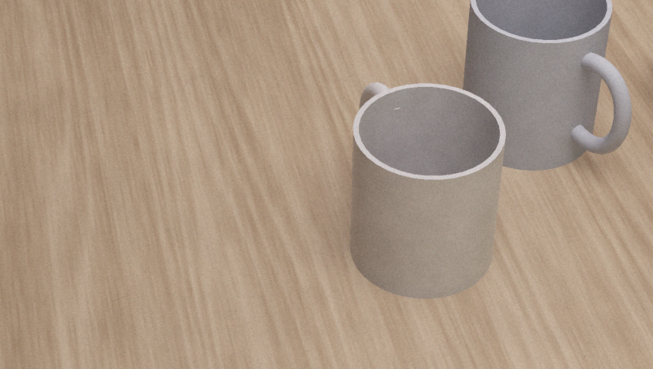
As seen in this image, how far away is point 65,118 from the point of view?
0.948 m

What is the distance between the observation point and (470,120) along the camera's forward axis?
2.745 ft

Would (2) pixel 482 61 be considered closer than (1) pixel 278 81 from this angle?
Yes

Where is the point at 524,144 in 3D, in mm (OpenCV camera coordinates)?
(117, -24, 901)

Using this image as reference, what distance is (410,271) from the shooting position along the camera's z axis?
0.819 meters

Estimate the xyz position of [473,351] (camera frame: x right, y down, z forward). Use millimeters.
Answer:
(78, 88, 803)

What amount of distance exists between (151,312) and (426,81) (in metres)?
0.261

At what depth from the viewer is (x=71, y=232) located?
2.853ft

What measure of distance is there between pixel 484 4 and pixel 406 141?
0.112 metres

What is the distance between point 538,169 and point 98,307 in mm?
276

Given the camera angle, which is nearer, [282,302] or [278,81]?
[282,302]

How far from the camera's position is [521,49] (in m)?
0.858

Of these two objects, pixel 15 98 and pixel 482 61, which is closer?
pixel 482 61

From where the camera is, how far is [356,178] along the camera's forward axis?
2.658 feet

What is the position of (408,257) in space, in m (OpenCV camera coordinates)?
(0.044, 0.039, 0.813)

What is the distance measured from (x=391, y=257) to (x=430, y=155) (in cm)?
7.7

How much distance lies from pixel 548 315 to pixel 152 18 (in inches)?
14.33

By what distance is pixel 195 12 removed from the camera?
103.5 centimetres

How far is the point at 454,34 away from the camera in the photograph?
3.341ft

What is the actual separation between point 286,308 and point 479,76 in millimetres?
183

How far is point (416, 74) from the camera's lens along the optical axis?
0.984 meters

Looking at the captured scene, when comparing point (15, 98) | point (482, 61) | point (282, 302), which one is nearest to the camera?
point (282, 302)

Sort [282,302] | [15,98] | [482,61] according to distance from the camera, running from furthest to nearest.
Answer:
1. [15,98]
2. [482,61]
3. [282,302]
